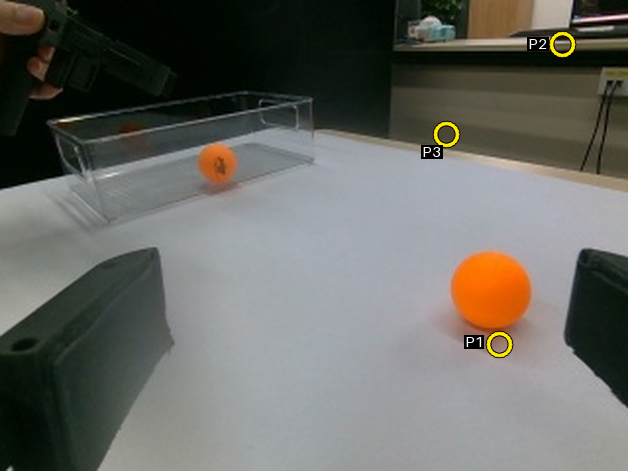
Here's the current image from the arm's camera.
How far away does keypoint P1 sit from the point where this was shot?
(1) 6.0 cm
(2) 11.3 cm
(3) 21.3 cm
(3)
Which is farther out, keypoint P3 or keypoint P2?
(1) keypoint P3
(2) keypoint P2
(1)
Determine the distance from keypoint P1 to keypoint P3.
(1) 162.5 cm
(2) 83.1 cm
(1)
